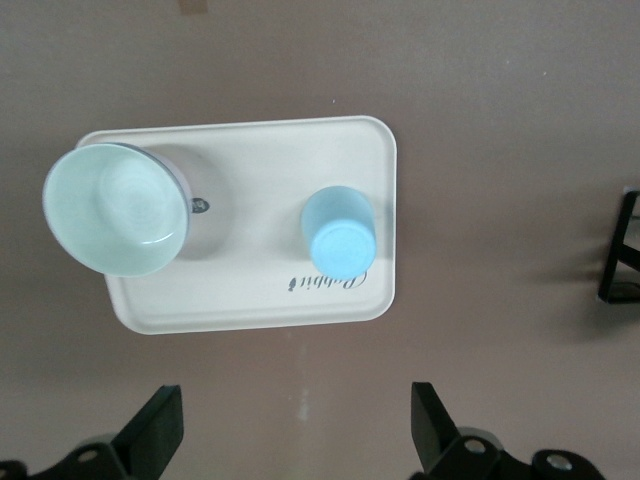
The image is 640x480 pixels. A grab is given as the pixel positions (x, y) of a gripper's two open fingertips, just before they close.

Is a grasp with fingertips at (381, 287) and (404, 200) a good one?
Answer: No

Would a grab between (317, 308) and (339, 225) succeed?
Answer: No

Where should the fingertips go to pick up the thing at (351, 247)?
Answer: [[296, 242], [383, 221]]

